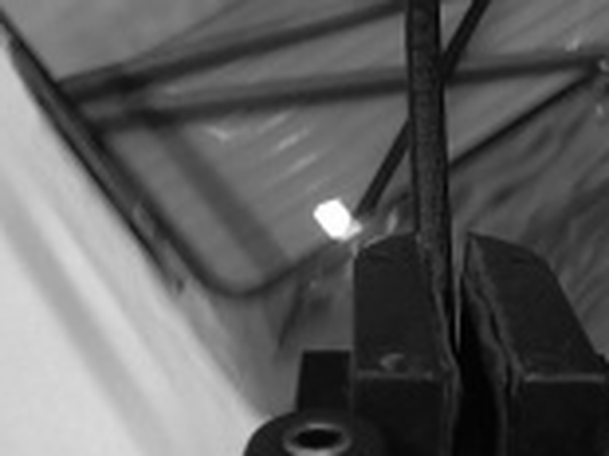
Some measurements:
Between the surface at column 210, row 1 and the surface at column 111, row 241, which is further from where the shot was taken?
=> surface at column 210, row 1
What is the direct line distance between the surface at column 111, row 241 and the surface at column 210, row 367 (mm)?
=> 57
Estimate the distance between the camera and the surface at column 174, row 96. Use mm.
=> 292
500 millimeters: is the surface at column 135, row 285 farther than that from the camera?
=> No.
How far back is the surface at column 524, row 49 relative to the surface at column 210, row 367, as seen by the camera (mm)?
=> 53
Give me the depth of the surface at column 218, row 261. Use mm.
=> 266
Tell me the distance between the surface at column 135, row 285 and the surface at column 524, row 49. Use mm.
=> 157
